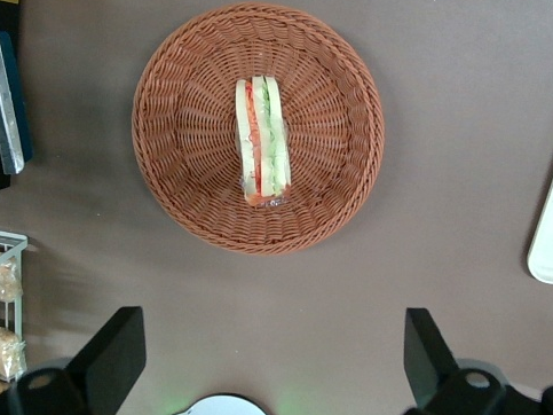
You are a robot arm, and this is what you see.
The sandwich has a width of 0.053 meters.
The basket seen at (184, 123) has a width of 0.287 meters.
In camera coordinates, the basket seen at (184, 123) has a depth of 0.553 meters.
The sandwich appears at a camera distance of 0.482 meters.
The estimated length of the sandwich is 0.140 meters.
